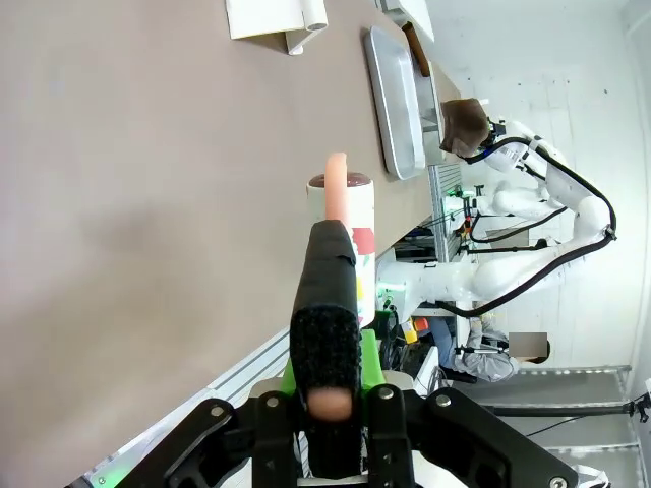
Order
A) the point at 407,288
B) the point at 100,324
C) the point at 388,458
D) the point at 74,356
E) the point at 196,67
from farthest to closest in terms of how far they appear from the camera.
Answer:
the point at 407,288
the point at 196,67
the point at 100,324
the point at 74,356
the point at 388,458

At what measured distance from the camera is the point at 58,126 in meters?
0.201

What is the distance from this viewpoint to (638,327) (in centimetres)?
301.6

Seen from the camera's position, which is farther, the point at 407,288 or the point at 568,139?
the point at 568,139

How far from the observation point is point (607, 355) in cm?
330.6

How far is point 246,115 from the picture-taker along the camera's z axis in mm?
388

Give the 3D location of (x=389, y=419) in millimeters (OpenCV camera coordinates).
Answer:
(16, 44, 96)

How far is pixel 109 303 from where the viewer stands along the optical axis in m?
0.246

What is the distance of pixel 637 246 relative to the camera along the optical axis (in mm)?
2864

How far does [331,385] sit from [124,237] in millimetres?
235

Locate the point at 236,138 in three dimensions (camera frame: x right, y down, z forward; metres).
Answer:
(-0.105, -0.135, 0.375)

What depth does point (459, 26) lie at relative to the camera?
328.8 centimetres

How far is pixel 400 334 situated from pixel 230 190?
2.873 feet

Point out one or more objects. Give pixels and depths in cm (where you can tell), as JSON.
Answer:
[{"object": "roller", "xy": [354, 209]}, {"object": "table", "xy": [133, 183], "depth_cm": 26.6}]

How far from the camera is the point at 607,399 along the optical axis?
311.9cm

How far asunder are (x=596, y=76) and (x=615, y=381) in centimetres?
344.5

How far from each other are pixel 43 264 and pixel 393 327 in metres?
0.886

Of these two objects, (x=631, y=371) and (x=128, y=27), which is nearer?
(x=128, y=27)
